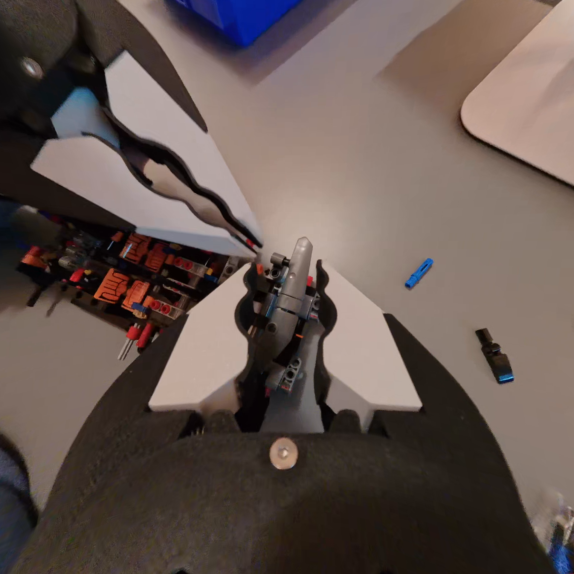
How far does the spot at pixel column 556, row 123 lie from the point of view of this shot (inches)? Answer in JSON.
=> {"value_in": 6.8}
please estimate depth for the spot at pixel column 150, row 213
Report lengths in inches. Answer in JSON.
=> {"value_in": 4.5}
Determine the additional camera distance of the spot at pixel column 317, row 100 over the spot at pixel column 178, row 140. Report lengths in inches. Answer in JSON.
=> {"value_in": 4.2}
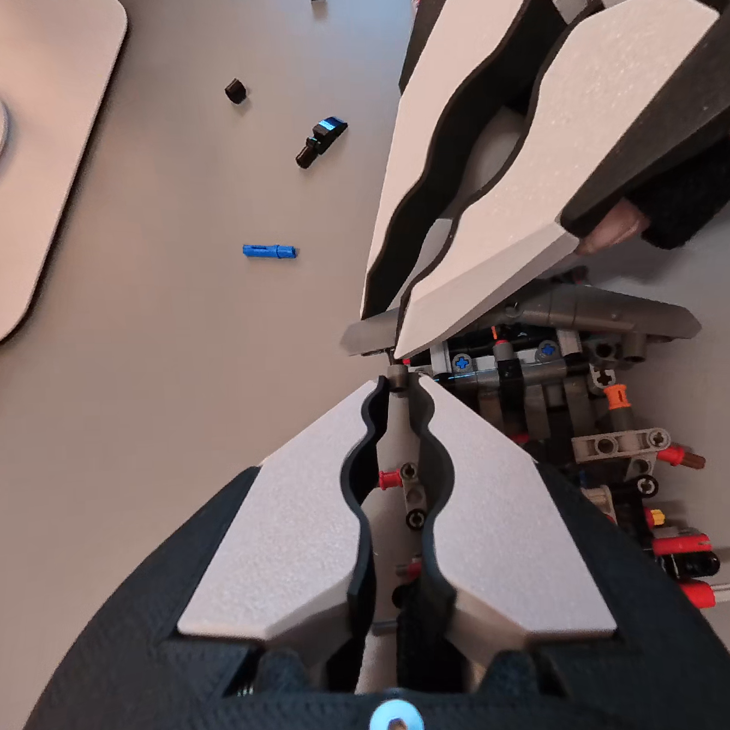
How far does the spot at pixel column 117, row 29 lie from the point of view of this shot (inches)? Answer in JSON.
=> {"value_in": 11.4}
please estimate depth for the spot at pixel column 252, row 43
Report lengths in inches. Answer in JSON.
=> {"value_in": 10.7}
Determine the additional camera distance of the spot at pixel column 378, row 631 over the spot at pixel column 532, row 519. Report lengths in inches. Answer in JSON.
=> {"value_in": 2.9}
